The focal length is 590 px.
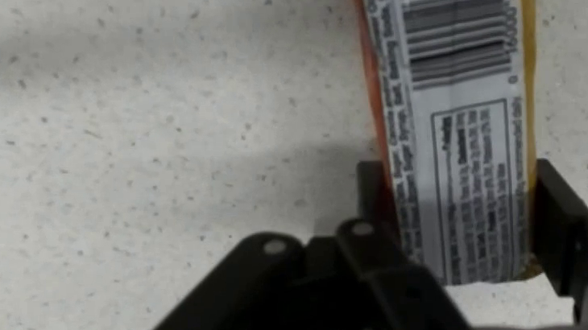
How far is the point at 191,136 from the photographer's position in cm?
20.0

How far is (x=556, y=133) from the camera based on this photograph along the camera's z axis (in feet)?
0.583

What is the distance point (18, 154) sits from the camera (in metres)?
0.216

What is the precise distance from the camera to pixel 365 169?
16.8 cm

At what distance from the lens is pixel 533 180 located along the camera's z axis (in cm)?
14.6

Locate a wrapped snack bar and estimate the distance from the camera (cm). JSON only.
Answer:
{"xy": [456, 36], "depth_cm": 13.1}

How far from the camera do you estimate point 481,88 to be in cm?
13.5

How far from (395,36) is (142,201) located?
12.2 cm

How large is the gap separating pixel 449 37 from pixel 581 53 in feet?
0.188

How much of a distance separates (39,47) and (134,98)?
0.106ft

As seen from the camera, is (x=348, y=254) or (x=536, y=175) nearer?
(x=348, y=254)

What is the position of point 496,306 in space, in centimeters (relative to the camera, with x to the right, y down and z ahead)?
(7.6, 5.3, 21.8)

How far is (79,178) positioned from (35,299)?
0.223 feet

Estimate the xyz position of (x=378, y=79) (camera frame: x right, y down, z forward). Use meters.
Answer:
(0.021, -0.021, 0.140)

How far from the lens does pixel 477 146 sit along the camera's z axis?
5.54 inches

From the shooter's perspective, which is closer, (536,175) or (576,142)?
(536,175)

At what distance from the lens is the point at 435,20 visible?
131 millimetres
